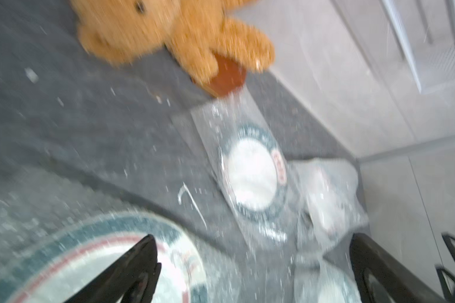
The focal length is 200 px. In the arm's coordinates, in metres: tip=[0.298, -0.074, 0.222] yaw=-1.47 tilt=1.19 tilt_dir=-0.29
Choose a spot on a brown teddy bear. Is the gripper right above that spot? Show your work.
Brown teddy bear: at (141, 9)
Spot straight below the gripper: (129, 264)
Error right in the picture ≈ -0.088 m, after correcting for the viewing angle (in raw pixels, the point is right of the landing spot)
Error up in the picture ≈ 0.242 m
Picture right, in the arm's axes = (cos(yaw), sin(yaw)) = (cos(-1.47), sin(-1.47)) = (0.101, -0.995)
Picture up, in the arm's axes = (-sin(yaw), cos(yaw)) = (0.995, 0.101)
Move = error right × picture right + error up × picture up = -0.088 × (0.101, -0.995) + 0.242 × (0.995, 0.101) = (0.232, 0.112) m
New position = tip + move = (0.298, -0.074) + (0.232, 0.112) = (0.530, 0.038) m
Distance to move = √(0.232² + 0.112²) = 0.258 m
Lined up (within 0.02 m)? 0.258 ≥ 0.02, so no
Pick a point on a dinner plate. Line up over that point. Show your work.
Dinner plate: at (57, 268)
Spot straight below the gripper: (129, 264)
Error right in the picture ≈ -0.059 m
Error up in the picture ≈ -0.004 m
Picture right, in the arm's axes = (cos(yaw), sin(yaw)) = (cos(-1.47), sin(-1.47)) = (0.101, -0.995)
Picture up, in the arm's axes = (-sin(yaw), cos(yaw)) = (0.995, 0.101)
Move = error right × picture right + error up × picture up = -0.059 × (0.101, -0.995) + (-0.004) × (0.995, 0.101) = (-0.010, 0.058) m
New position = tip + move = (0.298, -0.074) + (-0.010, 0.058) = (0.288, -0.016) m
Distance to move = √((-0.010)² + 0.058²) = 0.059 m
Lined up before moving (within 0.02 m)? 0.059 ≥ 0.02, so no
